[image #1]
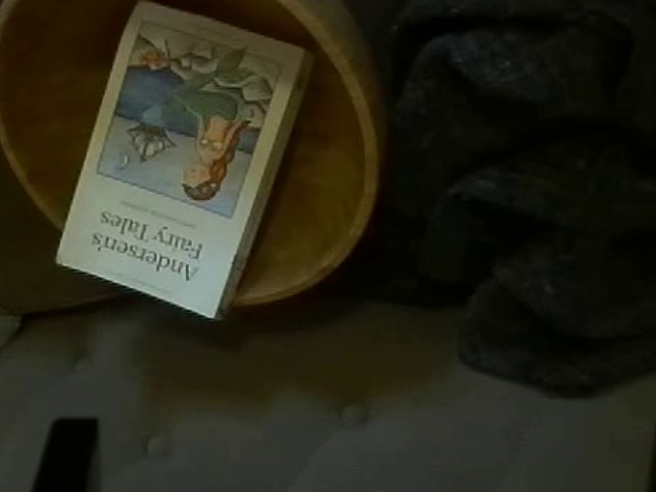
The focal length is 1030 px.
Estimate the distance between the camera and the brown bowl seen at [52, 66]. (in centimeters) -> 71.5
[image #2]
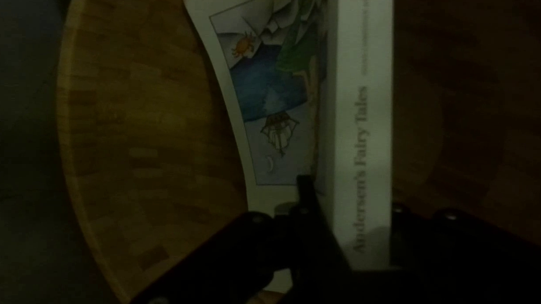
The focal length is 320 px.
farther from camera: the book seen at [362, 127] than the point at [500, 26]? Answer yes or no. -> no
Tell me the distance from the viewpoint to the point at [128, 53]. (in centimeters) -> 18.3
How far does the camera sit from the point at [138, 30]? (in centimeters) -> 18.1
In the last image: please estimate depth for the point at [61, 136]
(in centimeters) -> 17.0
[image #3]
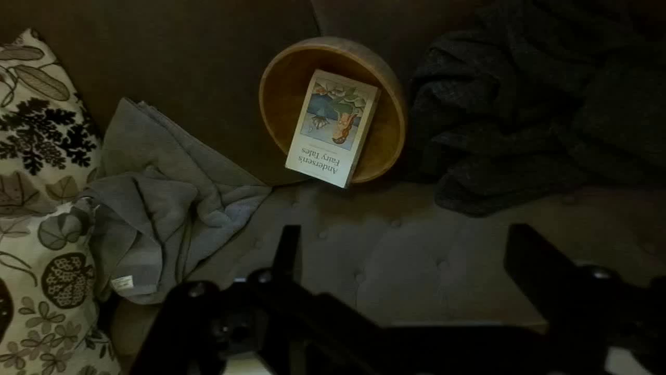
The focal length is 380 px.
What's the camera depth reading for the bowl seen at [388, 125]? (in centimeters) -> 70.5
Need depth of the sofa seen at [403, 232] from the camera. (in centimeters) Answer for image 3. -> 77.4
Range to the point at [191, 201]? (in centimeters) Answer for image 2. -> 22.1
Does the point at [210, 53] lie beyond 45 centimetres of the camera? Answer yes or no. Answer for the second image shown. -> no
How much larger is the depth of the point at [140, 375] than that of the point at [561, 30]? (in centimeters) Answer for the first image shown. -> 25.2
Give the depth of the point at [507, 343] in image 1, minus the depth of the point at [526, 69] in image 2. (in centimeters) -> 57.5
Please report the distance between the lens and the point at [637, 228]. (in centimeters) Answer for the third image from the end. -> 67.3
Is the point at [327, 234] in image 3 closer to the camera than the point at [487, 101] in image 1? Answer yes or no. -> no
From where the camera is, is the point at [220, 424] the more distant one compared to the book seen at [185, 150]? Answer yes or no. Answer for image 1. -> yes
